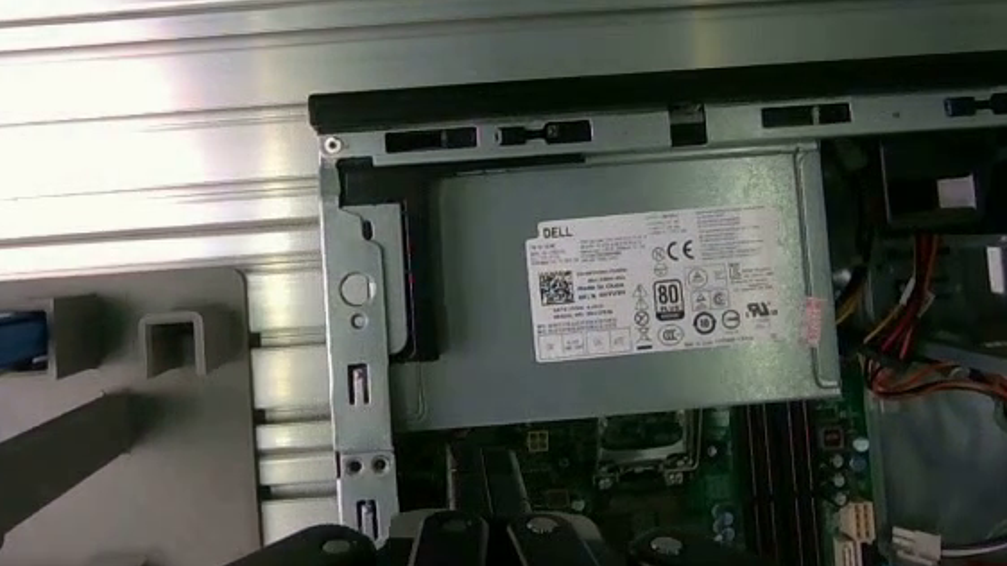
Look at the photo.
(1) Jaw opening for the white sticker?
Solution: 42mm
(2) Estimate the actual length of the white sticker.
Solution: 77mm
